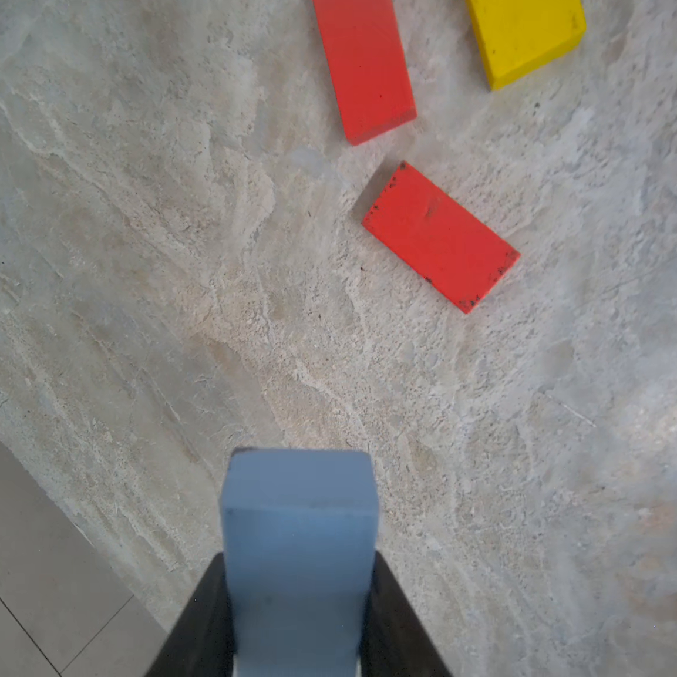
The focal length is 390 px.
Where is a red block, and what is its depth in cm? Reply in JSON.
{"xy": [439, 236], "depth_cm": 16.3}
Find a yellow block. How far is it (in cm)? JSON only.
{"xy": [524, 20], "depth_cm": 13.7}
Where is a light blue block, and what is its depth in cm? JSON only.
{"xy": [300, 521], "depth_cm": 6.8}
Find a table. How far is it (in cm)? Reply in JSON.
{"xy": [118, 278], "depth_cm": 25.0}
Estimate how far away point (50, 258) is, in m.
0.268
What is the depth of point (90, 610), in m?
0.346
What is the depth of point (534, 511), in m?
0.186
